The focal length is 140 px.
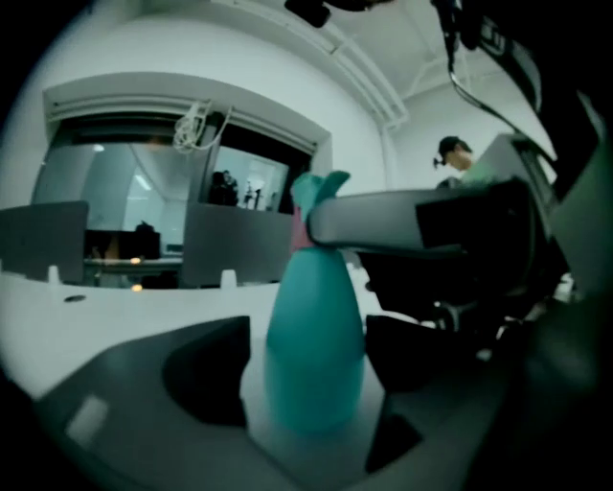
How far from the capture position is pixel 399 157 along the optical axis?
1727mm

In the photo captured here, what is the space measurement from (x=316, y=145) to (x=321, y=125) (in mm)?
170

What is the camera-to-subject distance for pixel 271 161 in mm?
1128

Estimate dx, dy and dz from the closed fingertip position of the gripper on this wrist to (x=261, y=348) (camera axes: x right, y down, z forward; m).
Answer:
(-0.069, 0.078, 0.050)

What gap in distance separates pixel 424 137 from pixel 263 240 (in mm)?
2543

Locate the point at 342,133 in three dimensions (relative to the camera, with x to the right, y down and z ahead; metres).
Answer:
(0.301, -0.994, 1.060)

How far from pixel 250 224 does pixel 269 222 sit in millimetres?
65

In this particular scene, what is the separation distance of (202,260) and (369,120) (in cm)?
243.7

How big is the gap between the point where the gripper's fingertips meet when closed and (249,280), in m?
0.372

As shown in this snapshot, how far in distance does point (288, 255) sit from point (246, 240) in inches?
6.22

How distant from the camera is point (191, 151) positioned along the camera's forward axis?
1.866ft

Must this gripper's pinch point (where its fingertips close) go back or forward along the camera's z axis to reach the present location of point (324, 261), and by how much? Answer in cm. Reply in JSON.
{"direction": "back", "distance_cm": 3.2}

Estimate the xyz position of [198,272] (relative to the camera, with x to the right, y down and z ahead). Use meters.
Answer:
(-0.302, 0.071, 0.341)

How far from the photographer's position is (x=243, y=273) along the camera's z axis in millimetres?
416

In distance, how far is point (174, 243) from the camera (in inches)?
26.13

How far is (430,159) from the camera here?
1.410 meters

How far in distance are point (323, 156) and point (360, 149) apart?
0.571 metres

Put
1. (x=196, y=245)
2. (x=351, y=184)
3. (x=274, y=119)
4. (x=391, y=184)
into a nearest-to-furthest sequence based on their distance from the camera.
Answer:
(x=196, y=245) < (x=274, y=119) < (x=351, y=184) < (x=391, y=184)

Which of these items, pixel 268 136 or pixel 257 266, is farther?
pixel 268 136

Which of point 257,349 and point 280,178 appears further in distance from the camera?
point 280,178

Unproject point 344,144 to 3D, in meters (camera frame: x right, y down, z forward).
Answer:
(0.310, -0.881, 1.066)

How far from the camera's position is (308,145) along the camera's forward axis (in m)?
1.012

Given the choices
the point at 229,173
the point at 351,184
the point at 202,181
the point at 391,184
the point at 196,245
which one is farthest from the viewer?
the point at 391,184

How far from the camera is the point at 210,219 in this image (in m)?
0.360

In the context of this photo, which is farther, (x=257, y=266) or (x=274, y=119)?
(x=274, y=119)

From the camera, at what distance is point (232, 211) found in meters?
0.397

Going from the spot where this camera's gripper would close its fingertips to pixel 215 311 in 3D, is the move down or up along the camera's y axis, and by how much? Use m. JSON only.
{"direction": "down", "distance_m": 0.073}
